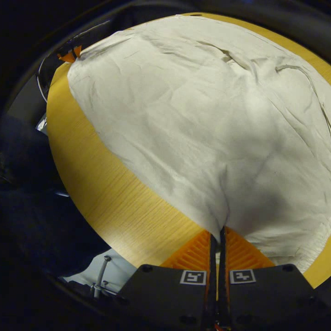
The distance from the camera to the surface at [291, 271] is 3.9cm.
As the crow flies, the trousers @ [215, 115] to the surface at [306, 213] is 17.5cm.
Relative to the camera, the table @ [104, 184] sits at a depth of 17.3cm.
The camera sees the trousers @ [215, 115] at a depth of 15.2cm.
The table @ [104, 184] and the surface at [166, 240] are 10.3cm apart.
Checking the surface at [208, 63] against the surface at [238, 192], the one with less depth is the surface at [238, 192].
